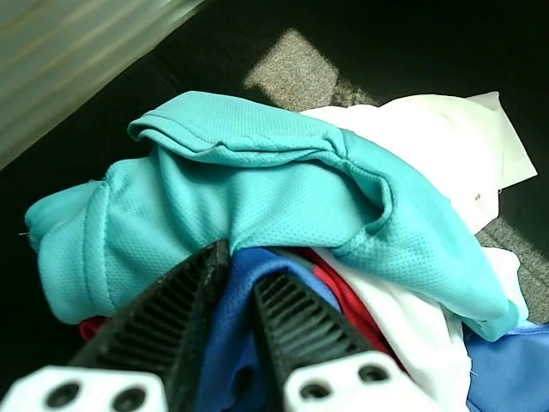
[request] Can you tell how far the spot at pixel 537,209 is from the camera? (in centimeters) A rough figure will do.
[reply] around 30 cm
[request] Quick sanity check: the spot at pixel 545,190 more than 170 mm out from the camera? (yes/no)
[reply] yes
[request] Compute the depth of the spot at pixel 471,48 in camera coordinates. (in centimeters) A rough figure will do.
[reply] around 35 cm
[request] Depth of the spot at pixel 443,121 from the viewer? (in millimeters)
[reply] around 296 mm
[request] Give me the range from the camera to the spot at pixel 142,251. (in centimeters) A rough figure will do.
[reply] around 15 cm
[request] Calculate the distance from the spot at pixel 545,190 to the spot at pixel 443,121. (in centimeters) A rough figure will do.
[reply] around 10 cm
